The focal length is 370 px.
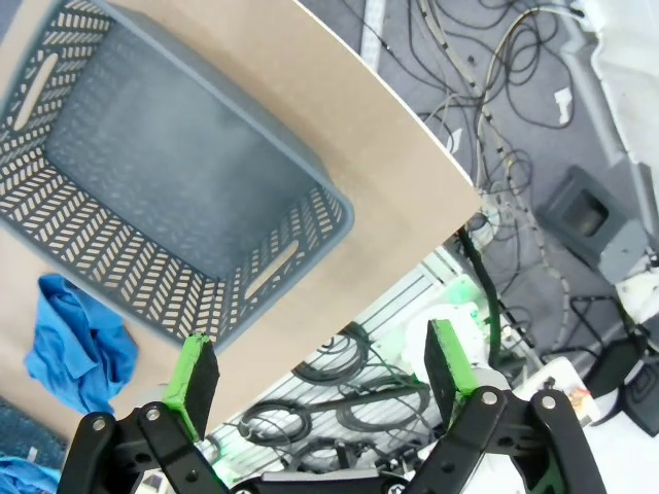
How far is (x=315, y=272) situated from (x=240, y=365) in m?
0.200

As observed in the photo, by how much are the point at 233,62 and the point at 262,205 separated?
0.158 metres

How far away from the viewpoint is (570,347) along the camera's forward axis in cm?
205.1

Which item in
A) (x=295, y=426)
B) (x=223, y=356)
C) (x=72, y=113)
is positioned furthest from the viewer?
(x=295, y=426)

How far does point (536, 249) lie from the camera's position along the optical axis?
64.09 inches

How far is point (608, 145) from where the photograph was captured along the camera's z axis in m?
1.359

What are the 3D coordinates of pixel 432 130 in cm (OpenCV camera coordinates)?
(37.5, -46.4, 126.5)

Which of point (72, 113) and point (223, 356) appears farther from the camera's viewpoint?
point (223, 356)

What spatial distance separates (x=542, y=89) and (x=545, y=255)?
83.0 centimetres

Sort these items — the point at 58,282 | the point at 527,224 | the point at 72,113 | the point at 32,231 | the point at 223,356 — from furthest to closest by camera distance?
the point at 527,224
the point at 223,356
the point at 58,282
the point at 72,113
the point at 32,231

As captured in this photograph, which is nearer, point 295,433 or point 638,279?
point 295,433

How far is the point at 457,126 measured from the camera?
1.269 metres

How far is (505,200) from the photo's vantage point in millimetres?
1465

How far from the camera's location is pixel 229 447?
91.0cm

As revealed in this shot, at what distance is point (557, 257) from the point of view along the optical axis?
167.8 cm

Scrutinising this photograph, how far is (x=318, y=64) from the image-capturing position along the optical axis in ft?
1.096

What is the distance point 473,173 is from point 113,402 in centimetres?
139.2

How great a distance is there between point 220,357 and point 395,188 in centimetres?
34.4

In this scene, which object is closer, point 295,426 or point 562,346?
point 295,426

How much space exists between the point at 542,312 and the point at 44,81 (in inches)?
86.95

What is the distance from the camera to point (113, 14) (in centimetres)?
18.1

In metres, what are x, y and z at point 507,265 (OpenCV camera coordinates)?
(0.845, 0.031, 1.643)

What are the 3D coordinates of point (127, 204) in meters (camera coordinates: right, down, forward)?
(-0.231, -0.062, 0.383)
